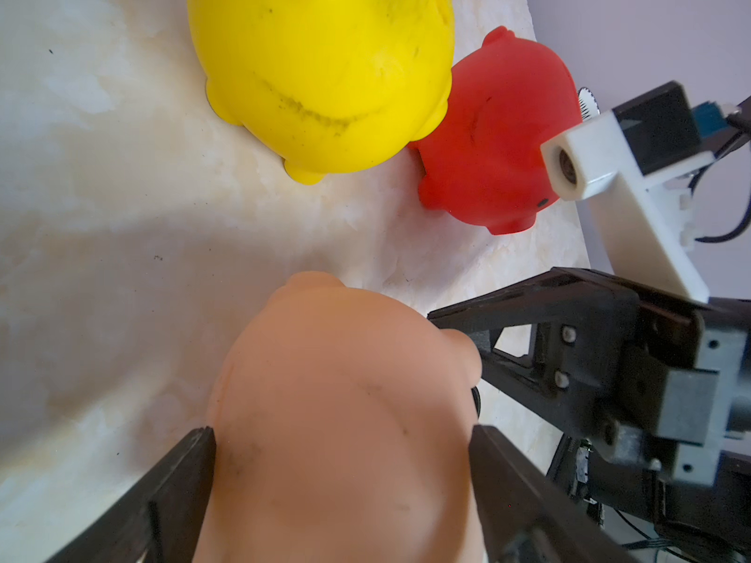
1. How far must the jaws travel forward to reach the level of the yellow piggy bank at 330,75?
It's 6.4 cm.
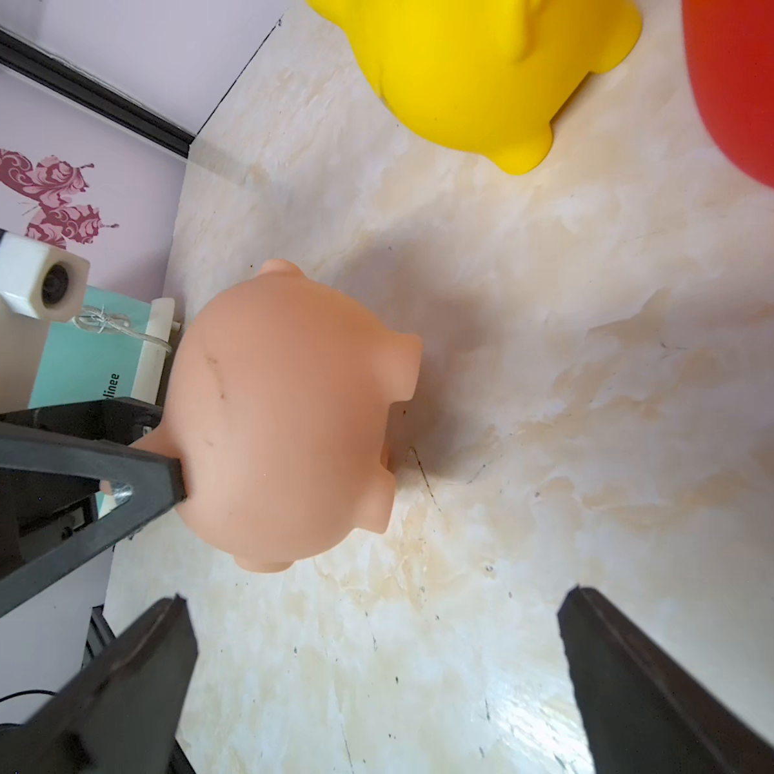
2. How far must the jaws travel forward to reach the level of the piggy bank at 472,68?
It's 12.1 cm.
